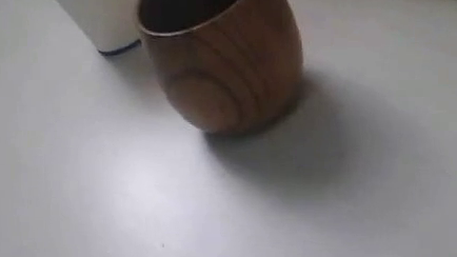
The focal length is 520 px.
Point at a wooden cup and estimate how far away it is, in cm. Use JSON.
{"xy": [219, 45], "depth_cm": 22.8}
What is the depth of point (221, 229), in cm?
25.5
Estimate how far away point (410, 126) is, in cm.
24.1
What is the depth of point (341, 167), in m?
0.24
